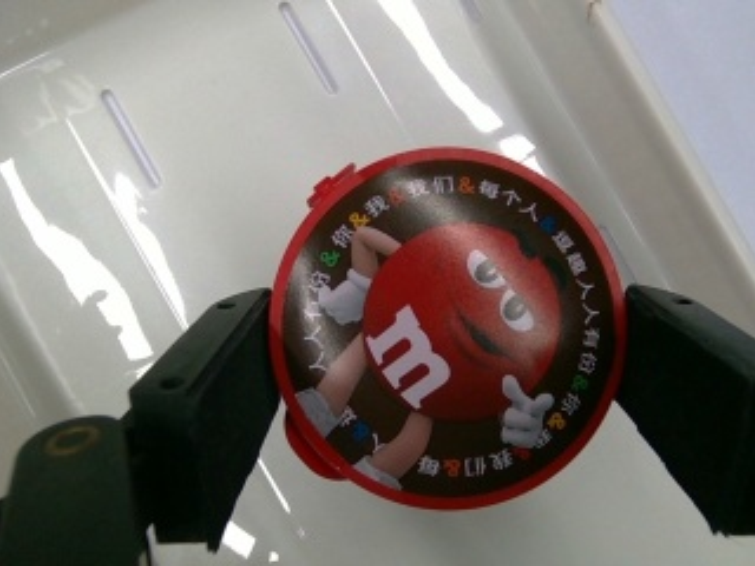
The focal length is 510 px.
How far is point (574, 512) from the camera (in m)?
0.17
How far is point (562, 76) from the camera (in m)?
0.17
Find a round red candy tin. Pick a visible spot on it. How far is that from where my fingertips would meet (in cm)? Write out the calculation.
Where the fingertips would meet: at (445, 312), depth ≈ 11.2 cm
Round red candy tin: at (449, 310), depth ≈ 8.2 cm
Forward = object depth − fingertip depth = 8.2 − 11.2 = -3.0 cm
Right of the fingertips ≈ -0.2 cm
Down from the fingertips ≈ -0.2 cm
Straight-line distance = √(forward² + right² + down²) = √((-3.0)² + (-0.2)² + (-0.2)²) = 3.0 cm
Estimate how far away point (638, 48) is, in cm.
18.3
